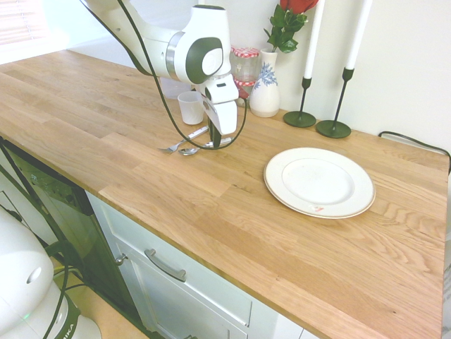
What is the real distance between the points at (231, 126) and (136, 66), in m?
0.24
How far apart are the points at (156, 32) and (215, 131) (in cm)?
27.8
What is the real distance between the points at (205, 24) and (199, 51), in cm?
6.7
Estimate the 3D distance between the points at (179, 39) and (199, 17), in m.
0.07
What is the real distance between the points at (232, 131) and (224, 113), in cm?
5.2
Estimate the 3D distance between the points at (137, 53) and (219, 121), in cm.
21.5
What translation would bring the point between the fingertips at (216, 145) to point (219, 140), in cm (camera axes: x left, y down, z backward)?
-0.9, -1.2, 2.4
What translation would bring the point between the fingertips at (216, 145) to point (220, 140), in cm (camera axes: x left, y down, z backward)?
-1.0, -1.3, 2.5
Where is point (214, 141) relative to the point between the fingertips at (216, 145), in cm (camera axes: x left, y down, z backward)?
0.5, -0.9, 2.9
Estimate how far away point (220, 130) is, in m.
0.64
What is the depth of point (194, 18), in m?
0.53
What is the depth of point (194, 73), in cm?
51.6
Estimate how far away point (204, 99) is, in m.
0.72
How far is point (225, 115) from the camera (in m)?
0.62
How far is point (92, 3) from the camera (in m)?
0.38
